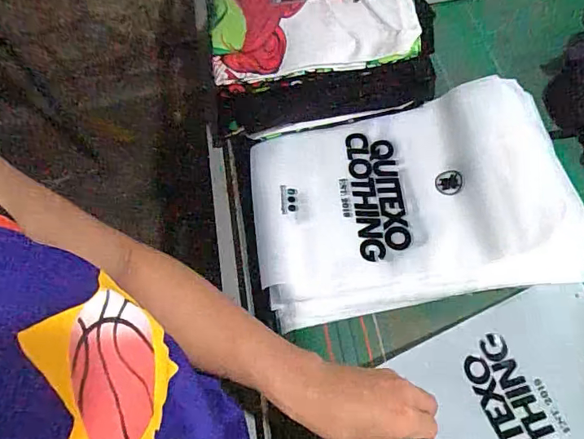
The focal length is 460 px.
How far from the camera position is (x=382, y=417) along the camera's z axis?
37.1 centimetres

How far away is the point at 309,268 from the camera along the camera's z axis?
1.857 feet

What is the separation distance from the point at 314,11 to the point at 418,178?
26.2cm

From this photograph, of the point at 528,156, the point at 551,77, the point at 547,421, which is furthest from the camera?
the point at 551,77

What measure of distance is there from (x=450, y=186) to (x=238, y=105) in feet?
1.030

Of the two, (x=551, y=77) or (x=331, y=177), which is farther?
(x=551, y=77)

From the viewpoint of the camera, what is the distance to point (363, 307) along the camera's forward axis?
1.849 feet

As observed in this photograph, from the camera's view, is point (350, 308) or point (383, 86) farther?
point (383, 86)

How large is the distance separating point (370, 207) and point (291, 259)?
0.132 m

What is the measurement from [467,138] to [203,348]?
447 millimetres

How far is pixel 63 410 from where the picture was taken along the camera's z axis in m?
0.242

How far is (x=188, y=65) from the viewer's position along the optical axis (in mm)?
626

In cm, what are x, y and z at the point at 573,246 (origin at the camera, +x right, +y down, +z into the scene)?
(34.2, 3.2, 53.2)

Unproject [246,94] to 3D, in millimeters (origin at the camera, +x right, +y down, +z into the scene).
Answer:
(-62, -172, 634)

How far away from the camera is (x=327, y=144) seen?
0.663 m

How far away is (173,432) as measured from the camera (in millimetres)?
374

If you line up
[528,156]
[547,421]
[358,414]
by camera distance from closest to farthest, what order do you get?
[358,414] < [547,421] < [528,156]

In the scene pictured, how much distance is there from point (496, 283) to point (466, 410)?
0.498ft

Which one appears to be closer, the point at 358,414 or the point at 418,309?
the point at 358,414

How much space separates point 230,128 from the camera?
0.679 m

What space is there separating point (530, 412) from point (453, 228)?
0.228 m

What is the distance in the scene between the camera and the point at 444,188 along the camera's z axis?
60.5 cm

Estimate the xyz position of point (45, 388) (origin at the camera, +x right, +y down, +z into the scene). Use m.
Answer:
(-0.121, 0.083, 0.235)
